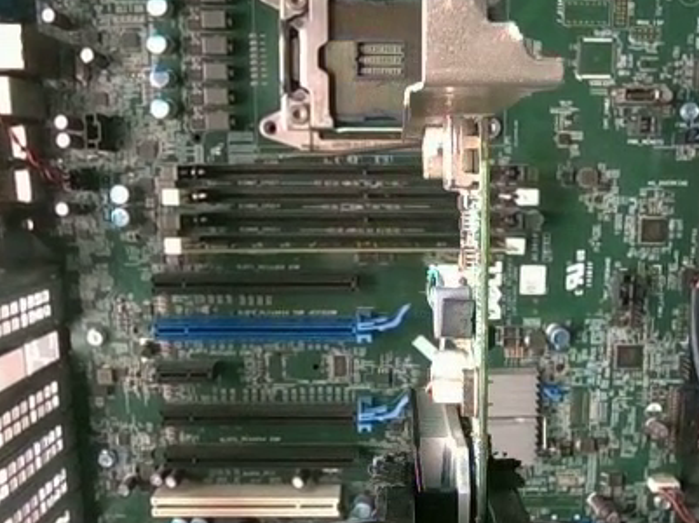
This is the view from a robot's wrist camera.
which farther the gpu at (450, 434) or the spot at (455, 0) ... gpu at (450, 434)
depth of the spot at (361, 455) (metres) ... 0.32
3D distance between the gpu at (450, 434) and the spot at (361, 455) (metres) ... 0.18
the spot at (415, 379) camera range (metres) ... 0.31
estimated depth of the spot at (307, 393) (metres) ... 0.32
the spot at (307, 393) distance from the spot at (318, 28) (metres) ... 0.16
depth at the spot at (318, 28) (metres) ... 0.29
